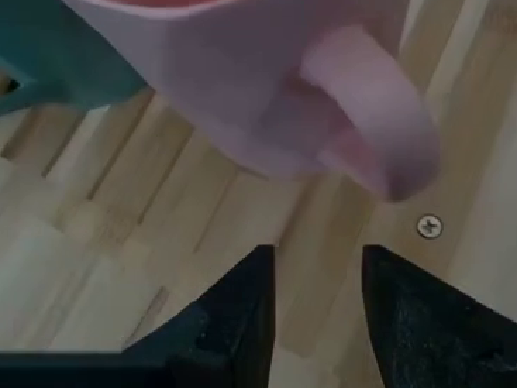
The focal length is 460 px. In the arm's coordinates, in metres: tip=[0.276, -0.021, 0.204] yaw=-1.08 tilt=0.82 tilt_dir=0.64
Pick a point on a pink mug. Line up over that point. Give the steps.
Pink mug: pixel (237, 45)
Spot straight below the gripper: (349, 359)
Gap right in the picture ≈ -0.010 m
Gap up in the picture ≈ 0.027 m
Picture right, in the arm's axes = (cos(yaw), sin(yaw)) = (cos(-1.08), sin(-1.08)) = (0.471, -0.882)
Picture up, in the arm's axes = (-sin(yaw), cos(yaw)) = (0.882, 0.471)
Move = gap right × picture right + gap up × picture up = -0.010 × (0.471, -0.882) + 0.027 × (0.882, 0.471) = (0.019, 0.022) m
Target = tip + move = (0.276, -0.021) + (0.019, 0.022) = (0.295, 0.001) m
Length of the move = √(0.019² + 0.022²) = 0.029 m
Lined up before the move (within 0.02 m)? 0.029 ≥ 0.02, so no
